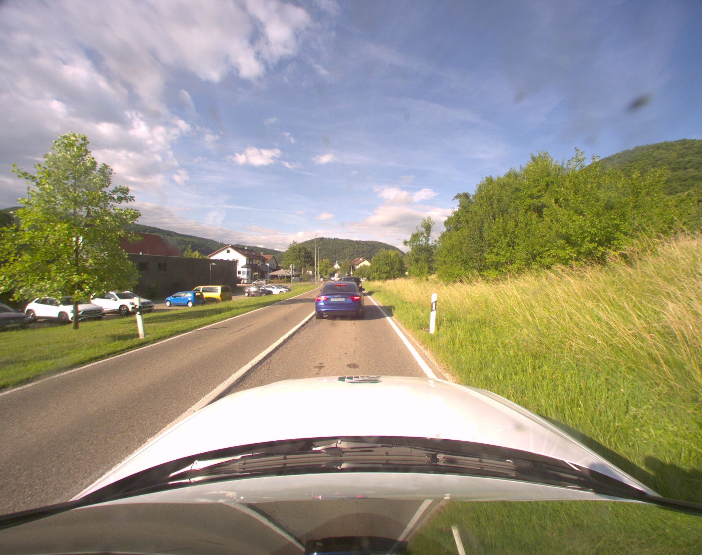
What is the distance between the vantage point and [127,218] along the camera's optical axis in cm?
1089

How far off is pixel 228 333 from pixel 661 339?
8.38 metres

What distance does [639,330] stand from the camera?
3.48m

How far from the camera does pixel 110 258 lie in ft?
36.7

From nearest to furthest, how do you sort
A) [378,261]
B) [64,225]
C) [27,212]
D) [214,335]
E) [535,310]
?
[535,310] → [214,335] → [64,225] → [27,212] → [378,261]

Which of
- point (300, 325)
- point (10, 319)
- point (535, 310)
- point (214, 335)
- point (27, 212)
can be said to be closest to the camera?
point (535, 310)

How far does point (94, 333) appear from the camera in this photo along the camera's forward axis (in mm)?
9072

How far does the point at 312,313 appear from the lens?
441 inches

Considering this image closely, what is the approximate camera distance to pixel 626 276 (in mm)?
6335

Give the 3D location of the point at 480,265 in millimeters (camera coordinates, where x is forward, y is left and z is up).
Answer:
(13875, -6554, 550)

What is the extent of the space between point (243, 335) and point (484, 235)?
11.5 meters

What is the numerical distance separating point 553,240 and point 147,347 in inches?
465

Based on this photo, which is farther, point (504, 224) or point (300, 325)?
point (504, 224)

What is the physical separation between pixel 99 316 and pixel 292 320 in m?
16.3

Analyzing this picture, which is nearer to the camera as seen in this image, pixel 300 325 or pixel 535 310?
pixel 535 310

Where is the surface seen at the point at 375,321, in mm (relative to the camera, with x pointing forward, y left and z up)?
(9052, -682, -1556)

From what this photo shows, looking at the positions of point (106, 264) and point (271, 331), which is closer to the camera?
point (271, 331)

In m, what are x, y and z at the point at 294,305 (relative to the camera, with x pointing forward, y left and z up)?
(14.44, 3.35, -1.61)

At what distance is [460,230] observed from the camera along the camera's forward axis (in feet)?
61.0

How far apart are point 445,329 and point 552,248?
649 centimetres

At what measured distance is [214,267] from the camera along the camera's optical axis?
44.9 meters

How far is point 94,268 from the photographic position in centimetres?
1195

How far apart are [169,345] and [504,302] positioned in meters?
8.82
